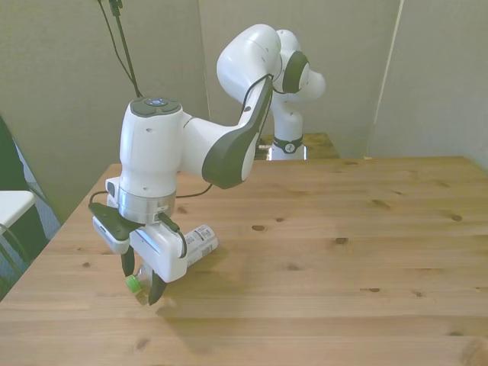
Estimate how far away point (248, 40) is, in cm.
60.1
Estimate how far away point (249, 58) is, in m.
0.581
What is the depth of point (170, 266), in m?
0.443
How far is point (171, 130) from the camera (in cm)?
40.6
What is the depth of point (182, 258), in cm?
45.6
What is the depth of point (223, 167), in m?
0.454
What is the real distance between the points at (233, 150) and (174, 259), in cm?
18.6
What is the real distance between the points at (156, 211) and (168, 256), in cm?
6.9
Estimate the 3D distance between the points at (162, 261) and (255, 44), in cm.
45.1
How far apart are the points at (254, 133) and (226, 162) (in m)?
0.086
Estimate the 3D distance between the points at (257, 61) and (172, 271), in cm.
41.9
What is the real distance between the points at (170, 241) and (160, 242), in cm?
1.5
